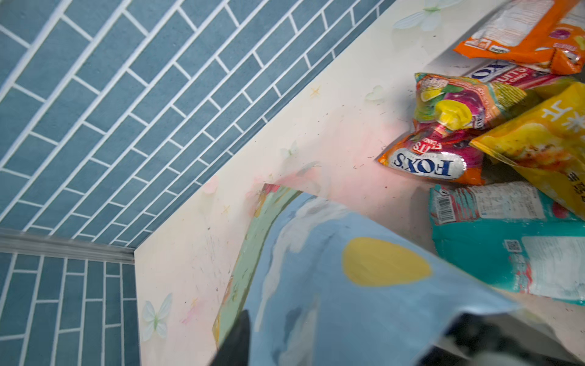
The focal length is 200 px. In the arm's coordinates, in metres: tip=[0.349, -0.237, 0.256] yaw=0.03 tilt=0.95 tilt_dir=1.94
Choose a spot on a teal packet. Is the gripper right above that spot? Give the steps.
Teal packet: pixel (504, 233)
Spot straight below the gripper: (355, 303)
Offset right in the picture ~ 0.173 m
Offset up in the picture ~ 0.066 m
Picture right, in the arm's axes = (cos(yaw), sin(yaw)) = (cos(0.03), sin(0.03)) = (1.000, 0.030)
Picture up, in the arm's axes = (-sin(yaw), cos(yaw)) = (-0.030, 1.000)
Move = offset right * picture right + offset up * picture up = 0.173 * (1.000, 0.030) + 0.066 * (-0.030, 1.000) = (0.171, 0.071) m
Goal = tip + move = (0.349, -0.237) + (0.171, 0.071) = (0.520, -0.166) m
Length of the move = sqrt(0.171**2 + 0.071**2) = 0.185 m
Lined up (within 0.02 m)? 0.185 >= 0.02, so no
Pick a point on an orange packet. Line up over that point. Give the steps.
Orange packet: pixel (525, 27)
Spot straight below the gripper: (355, 303)
Offset right in the picture ~ 0.266 m
Offset up in the picture ~ 0.310 m
Picture right, in the arm's axes = (cos(yaw), sin(yaw)) = (cos(0.03), sin(0.03)) = (1.000, 0.030)
Picture up, in the arm's axes = (-sin(yaw), cos(yaw)) = (-0.030, 1.000)
Move = offset right * picture right + offset up * picture up = 0.266 * (1.000, 0.030) + 0.310 * (-0.030, 1.000) = (0.257, 0.318) m
Goal = tip + move = (0.349, -0.237) + (0.257, 0.318) = (0.606, 0.081) m
Length of the move = sqrt(0.257**2 + 0.318**2) = 0.409 m
Lined up already (within 0.02 m)? 0.409 >= 0.02, so no
